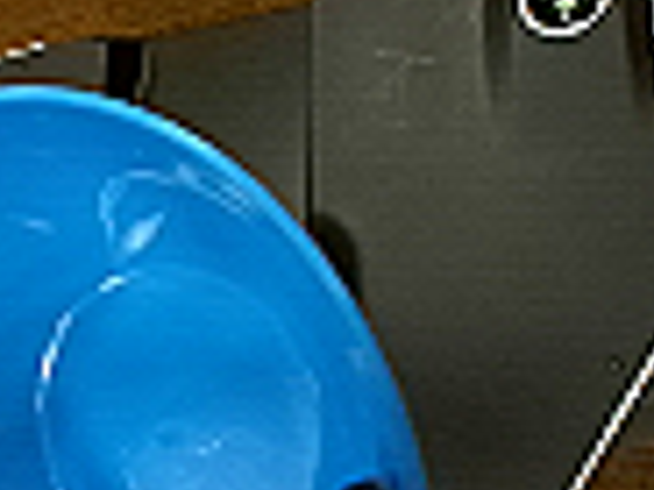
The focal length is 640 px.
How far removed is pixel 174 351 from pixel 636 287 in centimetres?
30.2

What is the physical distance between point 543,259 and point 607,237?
0.038m

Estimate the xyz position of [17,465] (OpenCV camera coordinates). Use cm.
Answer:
(-8.5, 6.0, 17.3)

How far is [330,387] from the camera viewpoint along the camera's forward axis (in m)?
0.145

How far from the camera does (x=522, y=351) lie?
1.295 ft

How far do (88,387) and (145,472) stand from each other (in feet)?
0.092

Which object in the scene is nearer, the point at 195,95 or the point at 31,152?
the point at 31,152

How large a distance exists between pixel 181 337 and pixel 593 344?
288mm

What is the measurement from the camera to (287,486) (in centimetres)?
15.9

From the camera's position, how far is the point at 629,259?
383 millimetres

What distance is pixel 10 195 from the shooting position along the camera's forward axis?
5.88 inches

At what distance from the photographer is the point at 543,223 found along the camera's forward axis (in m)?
0.405

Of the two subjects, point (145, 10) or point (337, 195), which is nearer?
point (337, 195)

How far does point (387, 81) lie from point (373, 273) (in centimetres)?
13.8

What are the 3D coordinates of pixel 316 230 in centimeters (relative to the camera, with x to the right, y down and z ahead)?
(-0.8, -1.0, 45.6)

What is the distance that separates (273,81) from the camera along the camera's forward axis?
0.542m

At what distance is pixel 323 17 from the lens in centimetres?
48.4

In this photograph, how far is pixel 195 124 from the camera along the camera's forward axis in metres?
0.563

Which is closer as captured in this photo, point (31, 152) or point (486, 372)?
point (31, 152)

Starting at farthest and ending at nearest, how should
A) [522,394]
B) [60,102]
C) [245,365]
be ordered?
[522,394] > [245,365] > [60,102]

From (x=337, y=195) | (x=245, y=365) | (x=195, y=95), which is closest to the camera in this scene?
(x=245, y=365)

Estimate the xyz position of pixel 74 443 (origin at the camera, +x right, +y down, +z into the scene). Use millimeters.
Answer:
(-70, 55, 176)

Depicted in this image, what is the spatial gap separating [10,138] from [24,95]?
0.010 m
